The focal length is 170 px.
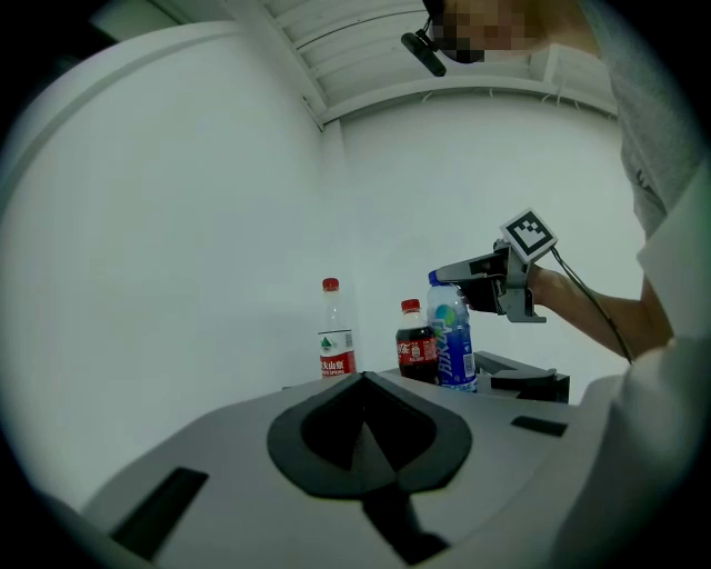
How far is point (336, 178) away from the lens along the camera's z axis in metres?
0.861

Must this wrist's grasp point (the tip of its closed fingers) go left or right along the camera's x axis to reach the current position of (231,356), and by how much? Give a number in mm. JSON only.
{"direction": "left", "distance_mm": 280}

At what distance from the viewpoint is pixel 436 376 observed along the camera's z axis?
8.48 inches

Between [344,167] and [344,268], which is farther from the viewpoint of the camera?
[344,167]

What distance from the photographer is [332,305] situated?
0.305 meters

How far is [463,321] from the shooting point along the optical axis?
235 millimetres

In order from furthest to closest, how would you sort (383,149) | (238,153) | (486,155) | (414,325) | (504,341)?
(383,149) → (486,155) → (504,341) → (238,153) → (414,325)

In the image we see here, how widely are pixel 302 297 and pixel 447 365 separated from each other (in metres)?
0.494

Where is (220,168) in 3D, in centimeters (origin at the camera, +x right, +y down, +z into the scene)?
(-35.9, -31.0, 31.5)

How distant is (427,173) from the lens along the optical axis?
736mm

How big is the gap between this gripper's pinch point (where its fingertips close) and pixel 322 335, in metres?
0.181

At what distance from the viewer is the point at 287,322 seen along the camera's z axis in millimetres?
485

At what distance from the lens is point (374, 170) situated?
0.837 m

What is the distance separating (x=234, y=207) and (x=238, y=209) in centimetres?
1.1

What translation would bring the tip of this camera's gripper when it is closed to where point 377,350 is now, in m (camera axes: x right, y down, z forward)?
(0.074, 0.208, 0.538)

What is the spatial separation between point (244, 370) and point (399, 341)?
13.74 inches

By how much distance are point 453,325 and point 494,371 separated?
0.258 metres

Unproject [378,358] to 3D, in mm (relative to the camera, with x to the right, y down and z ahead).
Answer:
(86, 292, 640)

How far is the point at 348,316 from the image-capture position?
0.668 m

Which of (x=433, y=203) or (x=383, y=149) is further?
(x=383, y=149)

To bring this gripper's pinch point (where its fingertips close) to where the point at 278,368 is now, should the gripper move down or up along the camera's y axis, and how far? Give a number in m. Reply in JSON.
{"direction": "down", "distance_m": 0.176}

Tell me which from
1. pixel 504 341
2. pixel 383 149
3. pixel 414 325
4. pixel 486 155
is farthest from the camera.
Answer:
pixel 383 149

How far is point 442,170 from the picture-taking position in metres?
0.712

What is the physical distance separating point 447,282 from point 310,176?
87.1 centimetres

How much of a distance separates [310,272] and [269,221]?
0.811 ft

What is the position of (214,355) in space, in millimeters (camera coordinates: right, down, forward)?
(-286, 140, 265)
